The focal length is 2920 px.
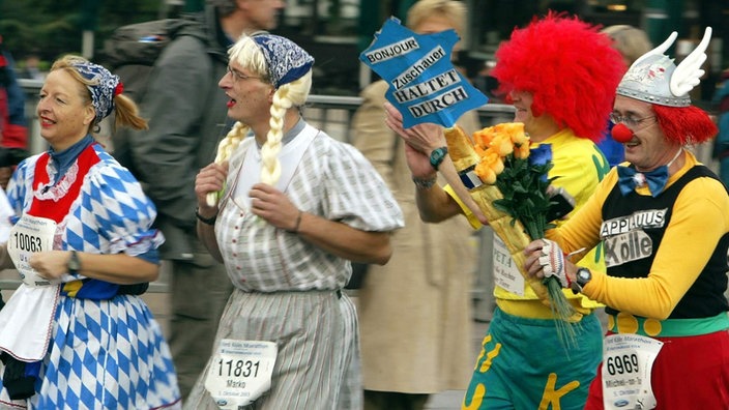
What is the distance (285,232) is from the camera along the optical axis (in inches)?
375

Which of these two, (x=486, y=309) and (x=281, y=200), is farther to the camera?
(x=486, y=309)

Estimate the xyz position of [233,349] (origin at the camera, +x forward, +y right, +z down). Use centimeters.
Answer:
(966, -43, 48)

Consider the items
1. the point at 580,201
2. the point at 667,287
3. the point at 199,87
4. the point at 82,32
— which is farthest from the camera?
the point at 82,32

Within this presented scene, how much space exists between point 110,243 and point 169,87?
2.06 metres

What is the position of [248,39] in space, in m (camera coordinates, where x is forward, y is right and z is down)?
(9.84, -0.39, -0.56)

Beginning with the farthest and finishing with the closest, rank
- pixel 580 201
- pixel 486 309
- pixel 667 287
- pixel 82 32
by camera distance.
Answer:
pixel 82 32 > pixel 486 309 > pixel 580 201 > pixel 667 287

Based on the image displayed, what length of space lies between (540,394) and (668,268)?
1.75 m

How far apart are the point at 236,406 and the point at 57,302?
122 centimetres

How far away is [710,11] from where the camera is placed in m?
24.7

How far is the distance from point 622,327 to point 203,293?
3823mm

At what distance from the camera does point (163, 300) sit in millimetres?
18578

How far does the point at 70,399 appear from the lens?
10.2 meters

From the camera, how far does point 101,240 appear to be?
409 inches

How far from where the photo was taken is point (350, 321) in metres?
9.95

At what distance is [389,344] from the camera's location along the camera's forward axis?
12.1 metres

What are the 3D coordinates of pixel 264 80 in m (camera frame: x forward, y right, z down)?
(9.68, -0.33, -0.41)

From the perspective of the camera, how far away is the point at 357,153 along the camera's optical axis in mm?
9812

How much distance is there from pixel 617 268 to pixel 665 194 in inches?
13.4

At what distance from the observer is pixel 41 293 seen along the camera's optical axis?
1045cm

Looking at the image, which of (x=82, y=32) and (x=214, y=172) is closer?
(x=214, y=172)

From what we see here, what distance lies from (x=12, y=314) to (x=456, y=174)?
5.49ft
